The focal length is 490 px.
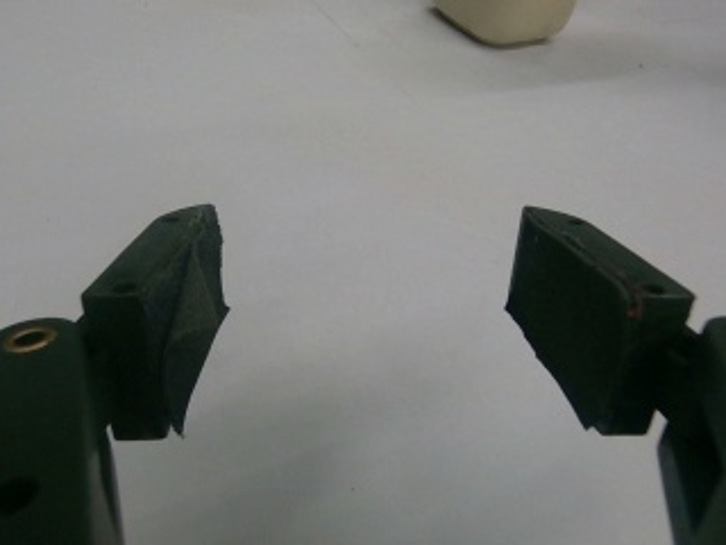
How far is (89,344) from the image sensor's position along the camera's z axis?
0.241ft

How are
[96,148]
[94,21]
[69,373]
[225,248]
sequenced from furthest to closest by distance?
[94,21]
[96,148]
[225,248]
[69,373]

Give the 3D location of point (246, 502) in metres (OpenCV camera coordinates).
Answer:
(-0.029, 0.058, 0.121)

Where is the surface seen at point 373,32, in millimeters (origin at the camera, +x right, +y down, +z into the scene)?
(6, -156, 321)

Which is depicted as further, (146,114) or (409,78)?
(409,78)

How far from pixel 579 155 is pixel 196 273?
231mm

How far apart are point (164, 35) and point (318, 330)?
0.214 m

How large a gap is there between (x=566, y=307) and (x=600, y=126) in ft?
0.774

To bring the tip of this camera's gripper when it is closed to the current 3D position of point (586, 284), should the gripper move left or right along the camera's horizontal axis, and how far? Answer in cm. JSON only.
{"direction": "right", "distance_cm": 3.8}

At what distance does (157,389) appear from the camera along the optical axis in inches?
3.05

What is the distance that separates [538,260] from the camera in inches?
3.98

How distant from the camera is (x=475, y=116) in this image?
0.270m

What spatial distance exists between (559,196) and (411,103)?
9.3 centimetres

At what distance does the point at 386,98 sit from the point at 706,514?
0.241 m

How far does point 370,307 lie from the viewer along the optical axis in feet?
0.558

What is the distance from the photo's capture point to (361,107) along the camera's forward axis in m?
0.256

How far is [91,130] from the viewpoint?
0.677 ft

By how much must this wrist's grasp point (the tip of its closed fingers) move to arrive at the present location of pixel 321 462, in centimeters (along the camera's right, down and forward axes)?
(-1.2, 5.5, 2.4)

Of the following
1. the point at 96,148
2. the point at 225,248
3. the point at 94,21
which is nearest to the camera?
the point at 225,248

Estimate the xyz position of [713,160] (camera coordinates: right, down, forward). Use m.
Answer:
(0.198, -0.064, 0.285)

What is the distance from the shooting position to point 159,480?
0.121 m

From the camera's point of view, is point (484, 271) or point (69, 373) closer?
point (69, 373)

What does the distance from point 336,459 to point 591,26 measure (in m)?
0.410

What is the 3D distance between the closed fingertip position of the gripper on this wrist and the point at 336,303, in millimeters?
63

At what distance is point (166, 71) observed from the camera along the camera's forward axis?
0.815 ft

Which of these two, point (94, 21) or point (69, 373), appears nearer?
point (69, 373)

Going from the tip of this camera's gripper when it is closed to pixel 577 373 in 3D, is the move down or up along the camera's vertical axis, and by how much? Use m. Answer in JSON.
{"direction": "down", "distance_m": 0.023}
